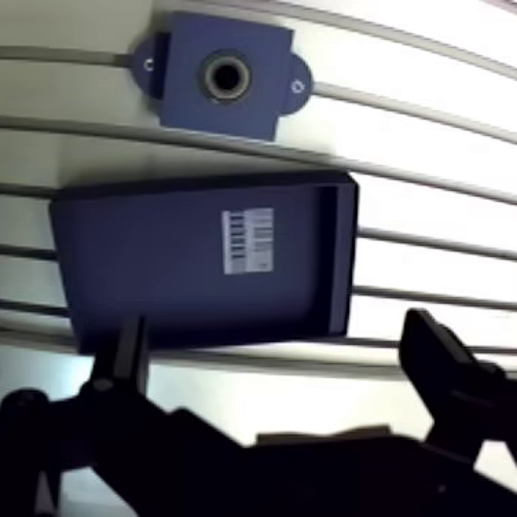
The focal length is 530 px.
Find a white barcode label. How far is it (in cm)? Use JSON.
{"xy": [246, 241], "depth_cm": 38.2}
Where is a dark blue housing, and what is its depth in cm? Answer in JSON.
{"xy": [180, 85], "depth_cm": 31.3}
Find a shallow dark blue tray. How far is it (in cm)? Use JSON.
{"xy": [154, 268], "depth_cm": 39.4}
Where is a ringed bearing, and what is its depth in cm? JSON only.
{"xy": [226, 74], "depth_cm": 31.2}
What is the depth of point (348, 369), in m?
0.443
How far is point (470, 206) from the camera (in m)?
0.376
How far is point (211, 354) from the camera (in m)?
0.436
